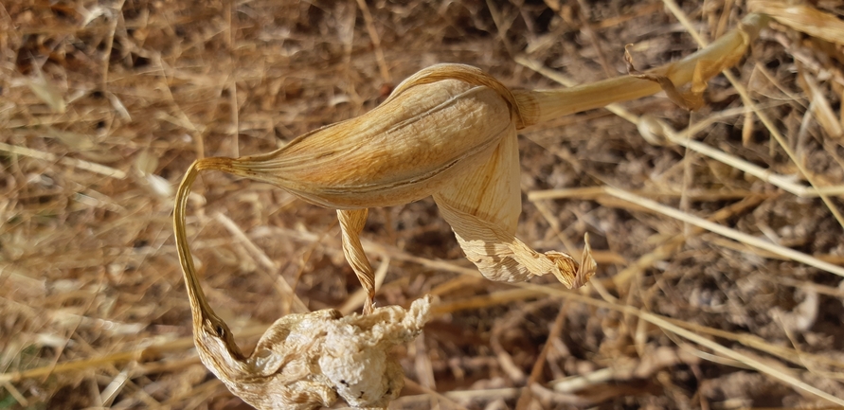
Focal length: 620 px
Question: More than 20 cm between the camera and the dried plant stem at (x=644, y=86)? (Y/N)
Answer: N.

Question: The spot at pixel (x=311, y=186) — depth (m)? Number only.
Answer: 0.071

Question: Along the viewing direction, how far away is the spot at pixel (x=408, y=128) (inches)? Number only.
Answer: 3.0

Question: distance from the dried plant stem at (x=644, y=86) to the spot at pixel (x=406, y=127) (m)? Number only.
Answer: 0.044

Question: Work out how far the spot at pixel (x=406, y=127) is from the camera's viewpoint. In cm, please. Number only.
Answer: 7.5

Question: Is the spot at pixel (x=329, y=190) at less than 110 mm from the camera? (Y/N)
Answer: Y.

